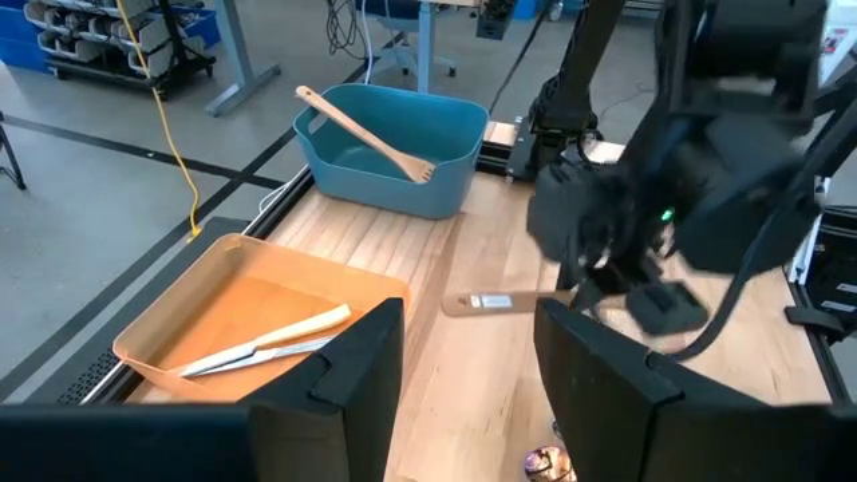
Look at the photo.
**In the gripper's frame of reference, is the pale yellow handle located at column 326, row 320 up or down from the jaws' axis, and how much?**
20.2cm down

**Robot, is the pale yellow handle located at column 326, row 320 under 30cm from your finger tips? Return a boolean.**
false

